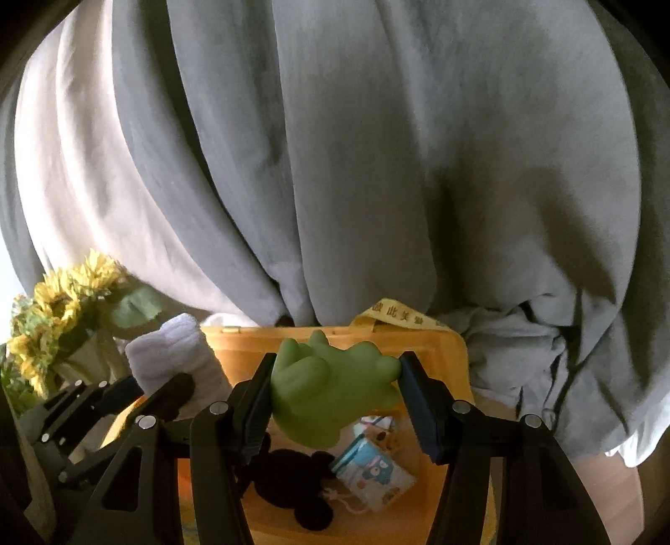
### Depth of point (226, 87) from the viewer, in inches? Tell me briefly.
It's 6.4 inches away.

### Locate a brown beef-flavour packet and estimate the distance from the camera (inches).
I can't find the brown beef-flavour packet in this picture.

### What's the camera depth reading for point (376, 367), in inches? Tell me briefly.
The camera is 4.4 inches from point (376, 367).

### Estimate the true distance between point (435, 387) and the yellow strap near (398, 314). Give it in inches. Tell me briefly.
The distance is about 4.8 inches.

### Estimate the camera's range to the lavender cloth. Give it in inches. Tell me briefly.
Approximately 4.9 inches.

### Please determine whether the blue-and-white packet is closer to the camera than point (312, 457). Return a boolean.
True

